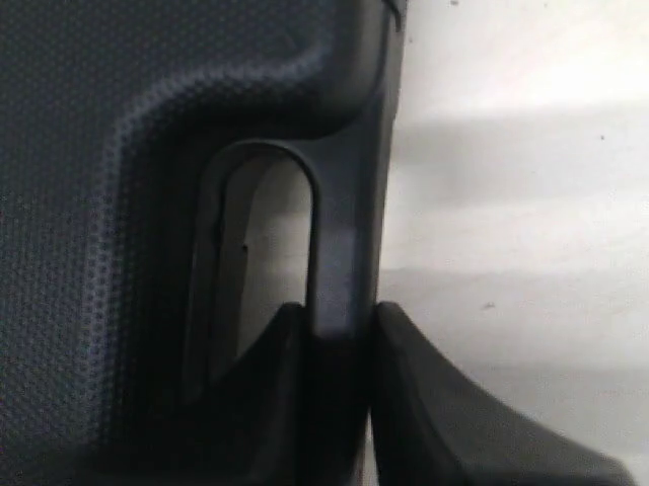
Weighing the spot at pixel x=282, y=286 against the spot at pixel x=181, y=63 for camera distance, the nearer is the spot at pixel x=181, y=63.
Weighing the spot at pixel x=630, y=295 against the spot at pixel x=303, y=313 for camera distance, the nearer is the spot at pixel x=303, y=313.
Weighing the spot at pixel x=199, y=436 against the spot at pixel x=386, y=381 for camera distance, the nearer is the spot at pixel x=199, y=436.
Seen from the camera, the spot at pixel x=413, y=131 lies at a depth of 15 cm.
